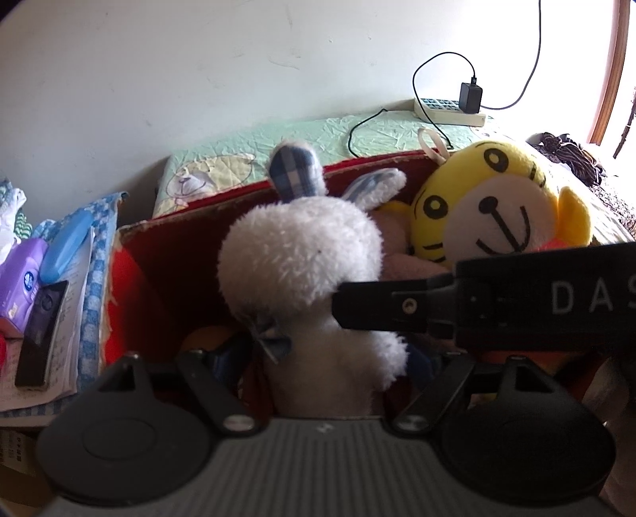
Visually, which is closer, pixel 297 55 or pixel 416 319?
pixel 416 319

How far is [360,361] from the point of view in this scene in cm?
11.1

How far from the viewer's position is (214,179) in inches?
16.64

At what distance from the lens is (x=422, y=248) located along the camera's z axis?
0.182 m

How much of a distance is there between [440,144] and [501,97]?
745mm

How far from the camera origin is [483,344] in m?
0.055

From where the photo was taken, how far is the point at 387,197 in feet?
0.508

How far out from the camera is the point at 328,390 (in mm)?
113

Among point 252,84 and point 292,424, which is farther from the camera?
point 252,84

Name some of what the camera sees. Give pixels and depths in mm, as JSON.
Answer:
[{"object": "red box", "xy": [159, 275], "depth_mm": 178}]

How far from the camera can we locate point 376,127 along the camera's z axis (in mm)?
541

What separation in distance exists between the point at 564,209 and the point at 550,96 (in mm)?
1014

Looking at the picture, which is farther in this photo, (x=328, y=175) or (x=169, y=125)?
(x=169, y=125)

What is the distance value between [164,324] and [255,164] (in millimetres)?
331

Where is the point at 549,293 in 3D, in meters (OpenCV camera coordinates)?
(0.043, 0.006, 0.045)

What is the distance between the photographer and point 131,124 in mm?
432

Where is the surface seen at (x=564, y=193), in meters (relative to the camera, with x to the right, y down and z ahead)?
(0.146, -0.044, 0.135)

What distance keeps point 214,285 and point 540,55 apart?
1071 mm
